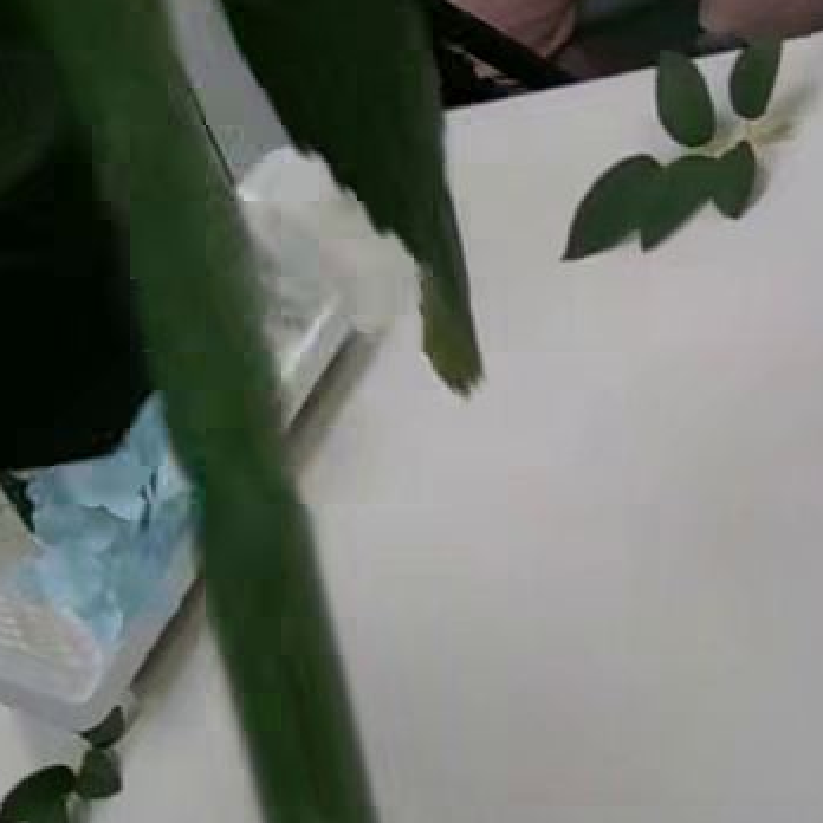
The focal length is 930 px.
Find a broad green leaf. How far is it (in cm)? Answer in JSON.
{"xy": [618, 206], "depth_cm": 51.5}
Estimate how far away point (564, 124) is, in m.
0.61
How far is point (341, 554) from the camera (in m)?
0.55
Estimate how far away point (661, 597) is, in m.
0.38
